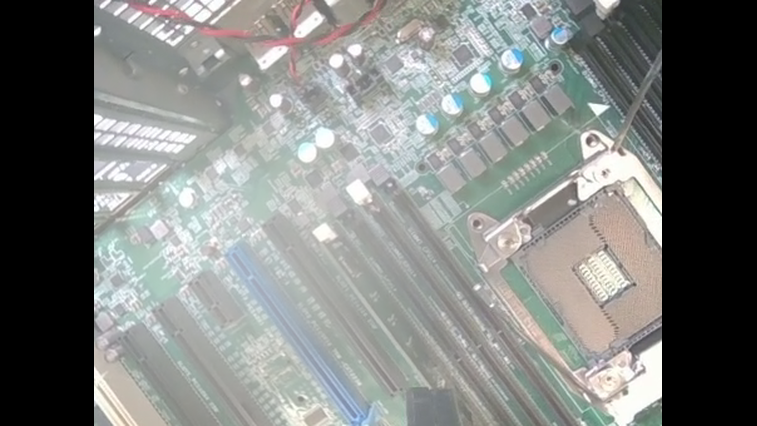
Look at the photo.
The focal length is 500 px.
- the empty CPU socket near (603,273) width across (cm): 4.9
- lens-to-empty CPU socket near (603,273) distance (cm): 20.1
